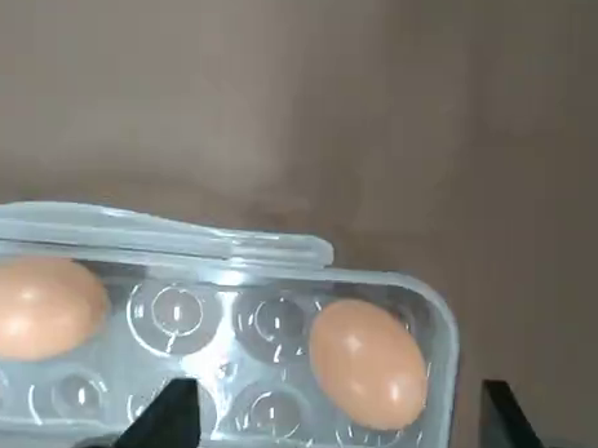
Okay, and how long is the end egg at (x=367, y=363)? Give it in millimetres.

Roughly 57 mm.

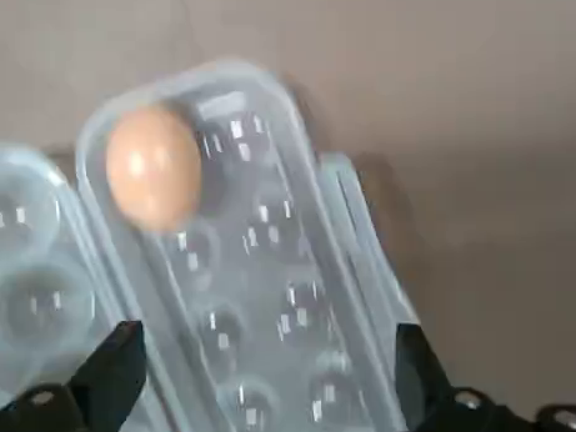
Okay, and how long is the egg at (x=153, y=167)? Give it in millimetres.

Roughly 61 mm.

